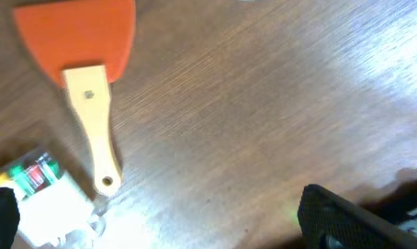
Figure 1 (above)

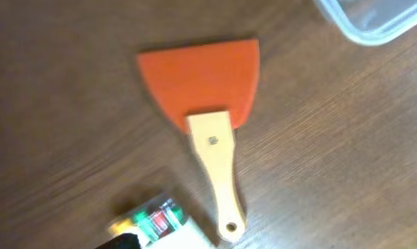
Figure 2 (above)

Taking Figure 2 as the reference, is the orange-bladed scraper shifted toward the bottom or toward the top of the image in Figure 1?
toward the top
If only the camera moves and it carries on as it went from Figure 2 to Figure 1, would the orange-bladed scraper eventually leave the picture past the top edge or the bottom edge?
the top edge
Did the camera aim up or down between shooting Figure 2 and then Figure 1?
down
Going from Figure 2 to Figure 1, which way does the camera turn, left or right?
right
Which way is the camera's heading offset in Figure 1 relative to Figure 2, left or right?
right
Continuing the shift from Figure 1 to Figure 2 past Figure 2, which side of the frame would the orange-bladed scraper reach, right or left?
right
